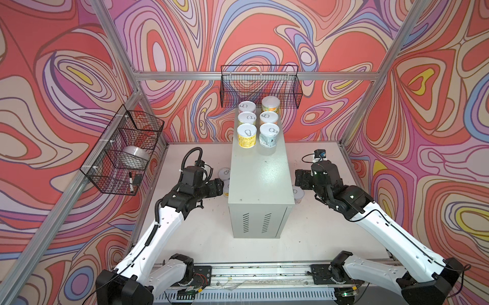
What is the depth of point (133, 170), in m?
0.785
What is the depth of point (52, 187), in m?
0.539
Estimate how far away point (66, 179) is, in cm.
59.2
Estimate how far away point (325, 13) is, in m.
0.769
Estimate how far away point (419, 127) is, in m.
0.721
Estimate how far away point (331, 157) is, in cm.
117.7
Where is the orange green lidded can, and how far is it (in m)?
(271, 103), 0.783 m
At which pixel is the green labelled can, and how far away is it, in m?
(245, 117), 0.760 m
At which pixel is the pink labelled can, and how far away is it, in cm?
(245, 106), 80.7 cm
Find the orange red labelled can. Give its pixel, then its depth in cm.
(266, 117), 76.1 cm
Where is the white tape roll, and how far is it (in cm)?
(136, 155), 73.0 cm
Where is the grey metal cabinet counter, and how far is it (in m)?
(261, 197), 0.589 m
